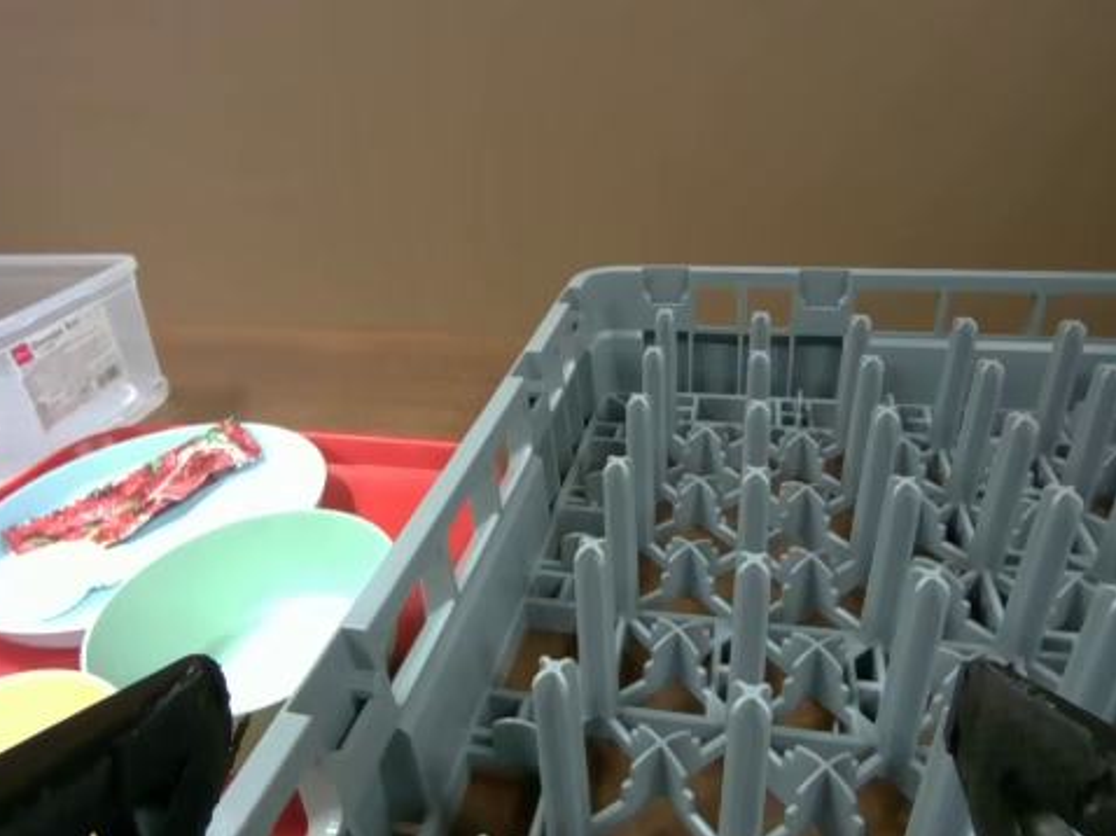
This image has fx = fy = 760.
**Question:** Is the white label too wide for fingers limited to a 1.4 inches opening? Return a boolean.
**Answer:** True

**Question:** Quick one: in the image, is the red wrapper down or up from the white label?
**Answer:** Down

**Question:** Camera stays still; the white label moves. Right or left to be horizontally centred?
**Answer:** Right

